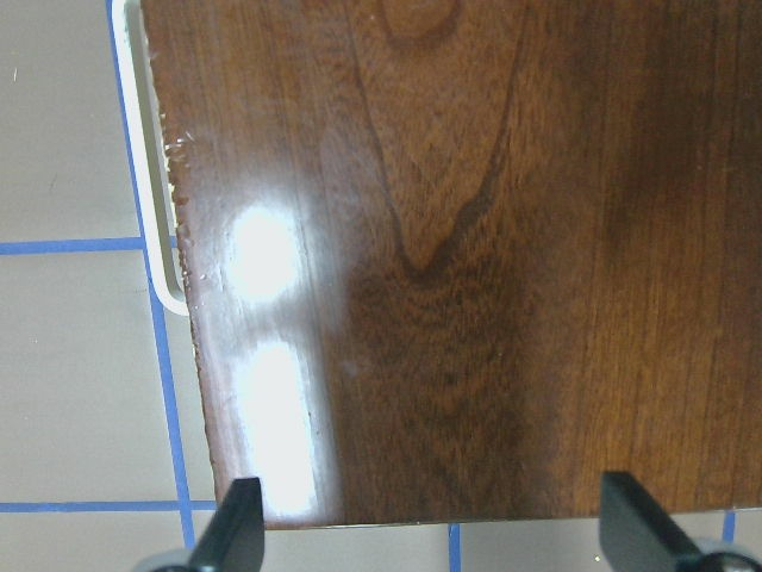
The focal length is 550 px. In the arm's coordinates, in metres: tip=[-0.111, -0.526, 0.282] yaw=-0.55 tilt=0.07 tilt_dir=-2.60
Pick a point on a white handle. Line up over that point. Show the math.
White handle: pixel (133, 70)
Going straight down, the gripper lands at: (420, 388)
Gap right in the image ~ -0.135 m
Gap up in the image ~ 0.144 m
Image right, in the arm's axes = (cos(yaw), sin(yaw)) = (cos(-0.55), sin(-0.55)) = (0.853, -0.523)
Image up, in the arm's axes = (-sin(yaw), cos(yaw)) = (0.523, 0.853)
Move = gap right * image right + gap up * image up = -0.135 * (0.853, -0.523) + 0.144 * (0.523, 0.853) = (-0.040, 0.193) m
New position = tip + move = (-0.111, -0.526) + (-0.040, 0.193) = (-0.151, -0.333) m
Distance to move = sqrt((-0.040)**2 + 0.193**2) = 0.197 m
Lined up to begin with (within 0.02 m)? 0.197 >= 0.02, so no
